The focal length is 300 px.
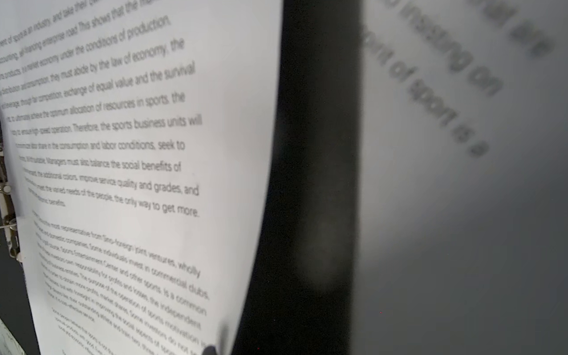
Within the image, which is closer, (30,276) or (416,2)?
(416,2)

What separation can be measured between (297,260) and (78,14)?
10.4 cm

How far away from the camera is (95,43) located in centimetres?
9.1

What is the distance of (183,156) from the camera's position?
0.271ft

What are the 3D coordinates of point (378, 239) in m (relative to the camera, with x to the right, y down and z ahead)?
(0.018, 0.012, 0.065)

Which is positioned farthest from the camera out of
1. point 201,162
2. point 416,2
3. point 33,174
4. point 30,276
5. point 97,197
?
point 30,276

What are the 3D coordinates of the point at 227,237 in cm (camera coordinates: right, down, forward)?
(-1.7, 1.6, 8.3)

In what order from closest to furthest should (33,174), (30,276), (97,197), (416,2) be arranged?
(416,2)
(97,197)
(33,174)
(30,276)

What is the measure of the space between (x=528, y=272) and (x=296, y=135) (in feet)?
0.143

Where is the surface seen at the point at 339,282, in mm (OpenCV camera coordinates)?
(12, 22, 70)

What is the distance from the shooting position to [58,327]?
16.8cm

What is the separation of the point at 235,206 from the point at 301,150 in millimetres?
23

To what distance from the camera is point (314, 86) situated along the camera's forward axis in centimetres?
6.5

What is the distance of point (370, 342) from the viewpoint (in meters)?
0.070

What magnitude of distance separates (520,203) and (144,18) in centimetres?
9.0

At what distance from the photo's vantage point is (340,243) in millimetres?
68

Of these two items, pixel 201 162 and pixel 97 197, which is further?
pixel 97 197

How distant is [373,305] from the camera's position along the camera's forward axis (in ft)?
0.222

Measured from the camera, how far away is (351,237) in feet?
0.221

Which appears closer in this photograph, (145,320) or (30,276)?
(145,320)

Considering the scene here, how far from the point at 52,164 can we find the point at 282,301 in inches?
4.96

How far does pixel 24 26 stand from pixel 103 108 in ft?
0.221

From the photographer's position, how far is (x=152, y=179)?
9.1 cm
